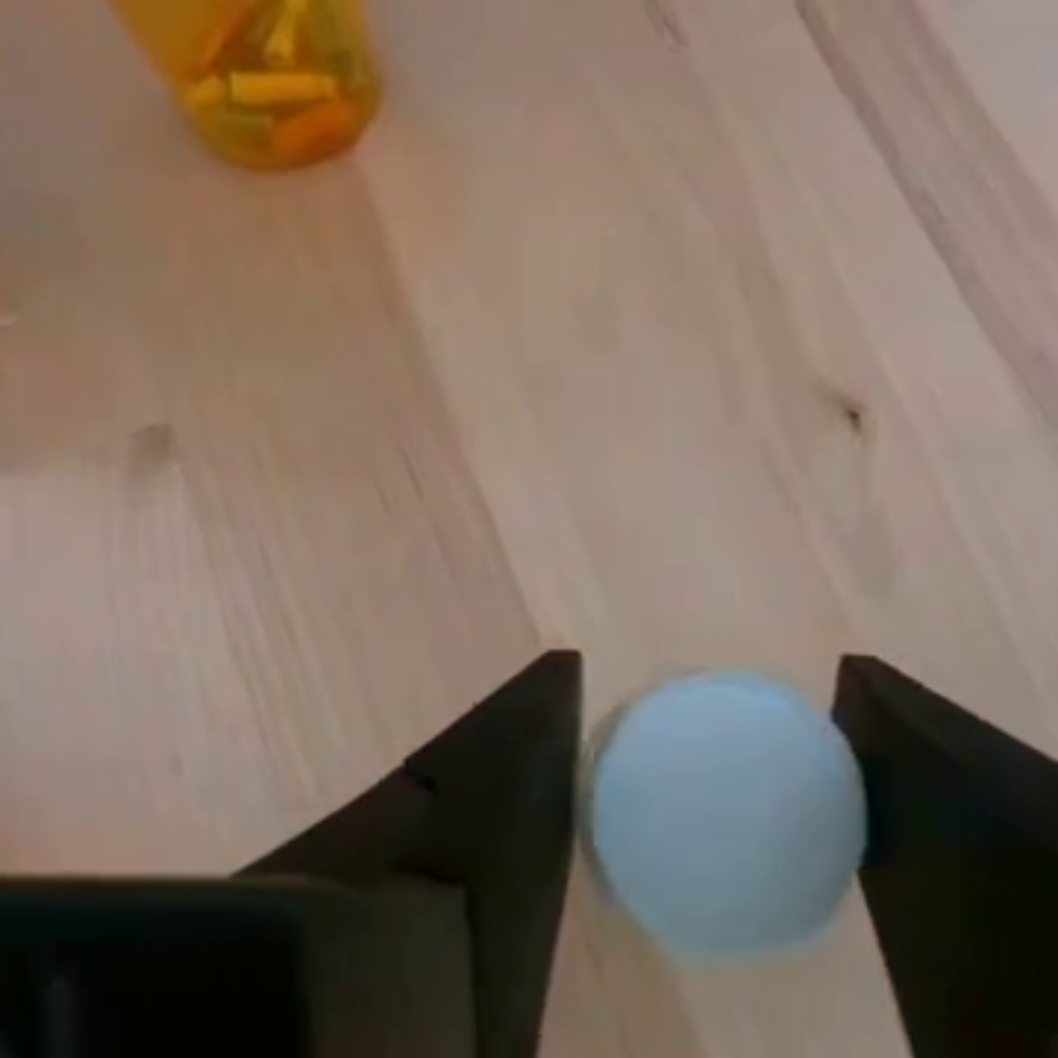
The white cap at (727, 809) is approximately 1.0 inches in width.
The distance from the camera to the white cap at (727, 809) comes out to 3.5 inches.
